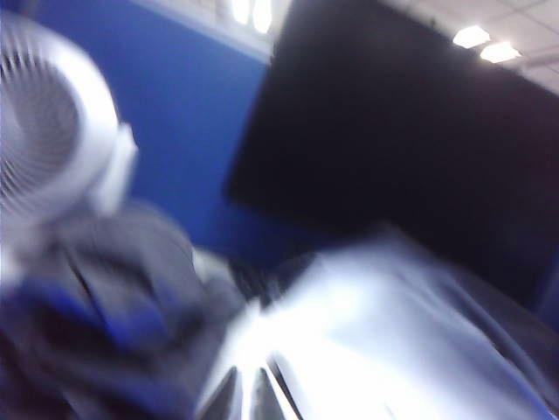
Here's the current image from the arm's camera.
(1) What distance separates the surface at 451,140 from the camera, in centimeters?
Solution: Around 64.9cm.
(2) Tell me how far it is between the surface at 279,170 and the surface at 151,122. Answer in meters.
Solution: Roughly 0.247m.
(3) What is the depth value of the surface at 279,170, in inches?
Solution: It's about 24.6in away.
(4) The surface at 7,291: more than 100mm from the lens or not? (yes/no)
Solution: Yes.
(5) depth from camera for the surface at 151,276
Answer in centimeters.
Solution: About 33.0cm from the camera.
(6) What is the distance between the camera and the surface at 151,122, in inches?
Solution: Looks like 27.1in.
